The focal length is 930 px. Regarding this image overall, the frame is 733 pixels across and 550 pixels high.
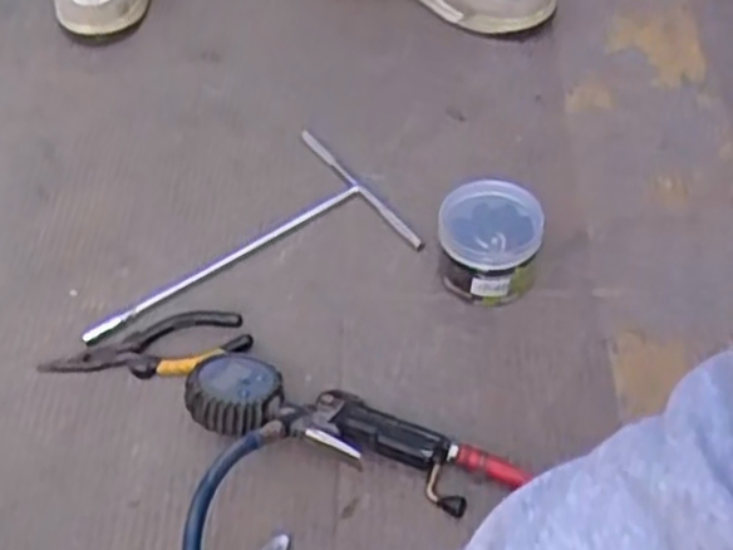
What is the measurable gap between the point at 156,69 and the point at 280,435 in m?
0.475

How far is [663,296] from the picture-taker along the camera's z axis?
2.633ft

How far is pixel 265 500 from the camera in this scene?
0.668 m

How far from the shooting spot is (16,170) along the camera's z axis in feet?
2.923

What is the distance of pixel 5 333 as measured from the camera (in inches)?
30.51

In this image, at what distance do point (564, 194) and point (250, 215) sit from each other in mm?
295

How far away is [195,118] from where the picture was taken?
3.015 ft

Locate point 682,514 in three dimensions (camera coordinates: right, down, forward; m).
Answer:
(0.098, 0.074, 0.293)

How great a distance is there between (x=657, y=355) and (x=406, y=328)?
0.201 m

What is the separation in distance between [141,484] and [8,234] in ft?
0.987

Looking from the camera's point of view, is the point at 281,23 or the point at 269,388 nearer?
the point at 269,388

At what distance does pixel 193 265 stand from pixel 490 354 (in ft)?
0.912

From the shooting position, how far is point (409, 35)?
1.016 meters

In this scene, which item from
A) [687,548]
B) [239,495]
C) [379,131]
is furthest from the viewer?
[379,131]

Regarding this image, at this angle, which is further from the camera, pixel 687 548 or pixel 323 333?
pixel 323 333

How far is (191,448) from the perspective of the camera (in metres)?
0.690

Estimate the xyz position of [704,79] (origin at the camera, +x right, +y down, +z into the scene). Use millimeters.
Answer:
(357, -206, 993)

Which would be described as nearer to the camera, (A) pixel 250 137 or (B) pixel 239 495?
(B) pixel 239 495

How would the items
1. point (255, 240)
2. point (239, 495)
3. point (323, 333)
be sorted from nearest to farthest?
point (239, 495) < point (323, 333) < point (255, 240)

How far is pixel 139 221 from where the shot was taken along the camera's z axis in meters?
0.832

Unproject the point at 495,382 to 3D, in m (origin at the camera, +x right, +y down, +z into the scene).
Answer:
(0.102, 0.085, 0.744)

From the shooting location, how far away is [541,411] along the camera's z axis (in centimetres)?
73.3

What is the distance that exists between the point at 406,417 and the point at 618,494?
0.419 metres
